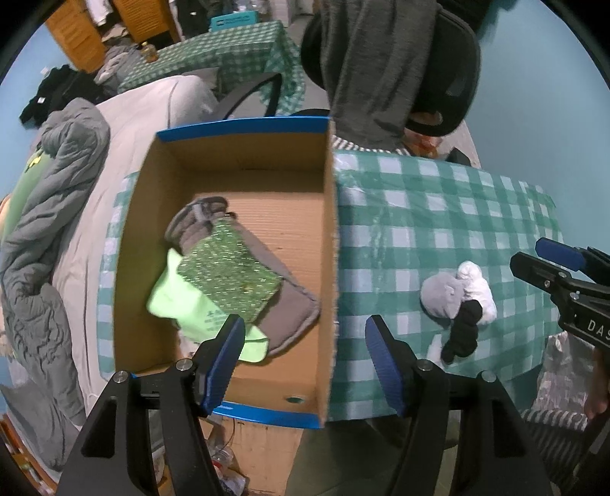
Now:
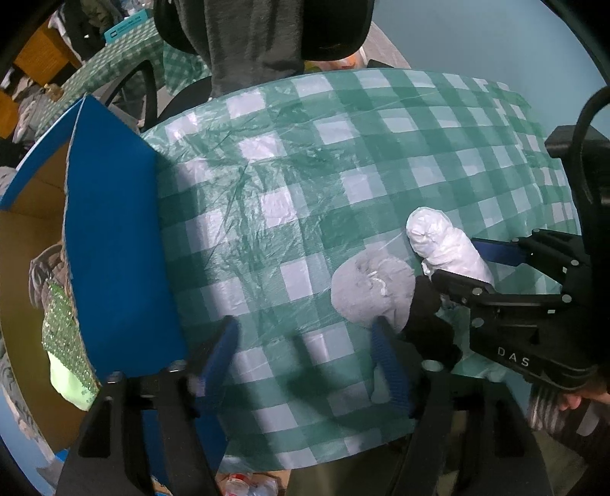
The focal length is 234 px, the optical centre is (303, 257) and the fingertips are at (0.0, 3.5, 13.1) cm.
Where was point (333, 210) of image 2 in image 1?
[427, 248]
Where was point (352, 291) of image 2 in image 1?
[435, 290]
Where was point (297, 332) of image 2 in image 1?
[395, 311]
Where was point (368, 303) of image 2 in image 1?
[442, 298]
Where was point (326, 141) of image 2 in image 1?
[430, 208]
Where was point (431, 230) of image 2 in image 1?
[471, 273]
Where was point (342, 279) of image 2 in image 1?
[429, 284]
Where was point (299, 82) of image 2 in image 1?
[421, 163]
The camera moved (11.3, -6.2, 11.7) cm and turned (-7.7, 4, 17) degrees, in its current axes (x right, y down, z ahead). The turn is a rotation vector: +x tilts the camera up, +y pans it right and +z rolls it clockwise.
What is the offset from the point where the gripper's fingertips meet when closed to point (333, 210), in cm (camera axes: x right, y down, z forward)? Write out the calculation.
Match in image 1: (427, 248)
Lens distortion: too large to triangulate
Depth by eye ≈ 18.4 cm
Right of the camera = (x - centre x) * depth / focal length = (333 - 303) * 18.4 / 234 = 2.4 cm
Down from the camera = (y - centre y) * depth / focal length = (210 - 257) * 18.4 / 234 = -3.7 cm
From the fingertips = (right, down, depth) - fingertips = (2.4, -3.7, 18.4) - (0.0, 3.5, 13.1) = (2.4, -7.2, 5.3) cm
Is that point where the fingertips would close? no
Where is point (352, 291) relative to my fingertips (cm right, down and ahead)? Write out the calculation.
Match in image 1: (435, 290)
Lens distortion: noticeable, but triangulation still works here
Without the rotation = (435, 290) rotated by (7.7, -4, -17) degrees = (414, 222)
Disparity in y = 222 - 291 = -69 px
Pixels from centre = 222 - 257 = -35 px
Depth = (focal length * move down - pixels from centre * move ahead) / disparity = (234 * (-6.2) - (-35) * 11.7) / (-69) = (-1450.8 - (-409.5)) / (-69) = -1041.3 / (-69) = 15.1 cm
Right of the camera = (x - centre x) * depth / focal length = (352 - 303) * 15.1 / 234 = 3.2 cm
Down from the camera = (y - centre y) * depth / focal length = (291 - 257) * 15.1 / 234 = 2.2 cm
From the fingertips = (right, down, depth) - fingertips = (3.2, 2.2, 15.1) - (0.0, 3.5, 13.1) = (3.2, -1.3, 2.0) cm
Is that point where the fingertips would close? no
